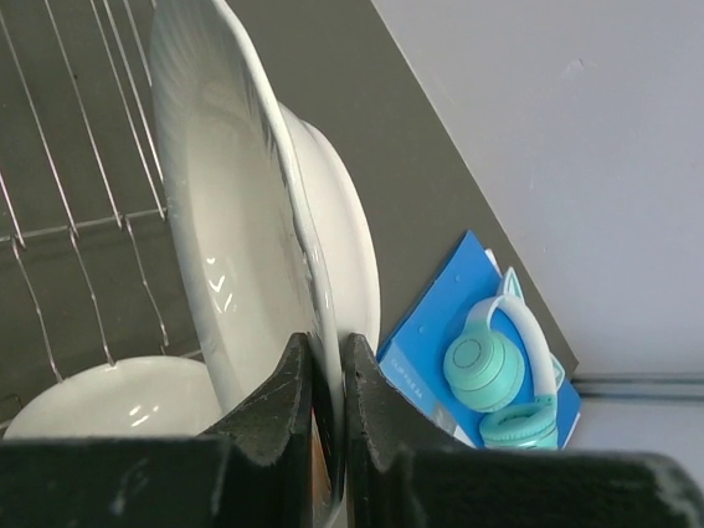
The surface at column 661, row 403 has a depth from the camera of 63 cm.
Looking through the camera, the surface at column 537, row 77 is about 52 cm away.
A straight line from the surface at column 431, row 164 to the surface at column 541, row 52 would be 16 cm long.
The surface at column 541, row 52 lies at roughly 51 cm from the camera.
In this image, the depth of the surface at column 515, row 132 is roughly 57 cm.
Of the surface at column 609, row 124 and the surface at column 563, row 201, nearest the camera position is the surface at column 609, row 124.
